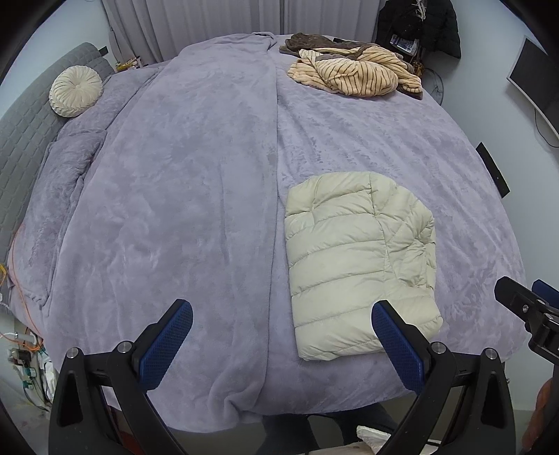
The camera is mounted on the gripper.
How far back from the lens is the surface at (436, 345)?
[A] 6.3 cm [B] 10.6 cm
A
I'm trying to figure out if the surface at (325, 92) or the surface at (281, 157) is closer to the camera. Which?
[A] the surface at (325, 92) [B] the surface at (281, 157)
B
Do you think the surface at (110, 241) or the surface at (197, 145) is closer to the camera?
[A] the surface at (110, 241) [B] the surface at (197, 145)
A
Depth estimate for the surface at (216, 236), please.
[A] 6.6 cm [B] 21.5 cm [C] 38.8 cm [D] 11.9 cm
C
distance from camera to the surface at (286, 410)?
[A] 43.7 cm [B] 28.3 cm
B
